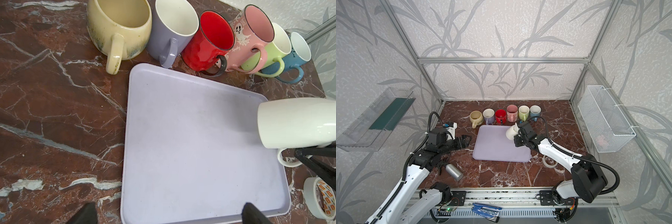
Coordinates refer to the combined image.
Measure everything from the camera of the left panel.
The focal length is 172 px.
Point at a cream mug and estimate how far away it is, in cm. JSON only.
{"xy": [113, 35], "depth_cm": 24.9}
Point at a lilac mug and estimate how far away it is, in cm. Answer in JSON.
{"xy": [164, 40], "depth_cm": 30.5}
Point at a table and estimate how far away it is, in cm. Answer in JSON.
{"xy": [8, 96], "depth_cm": 23.5}
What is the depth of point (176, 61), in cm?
38.4
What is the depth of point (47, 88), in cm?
25.8
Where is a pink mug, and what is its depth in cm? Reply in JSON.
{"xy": [243, 40], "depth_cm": 35.4}
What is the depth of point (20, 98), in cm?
24.0
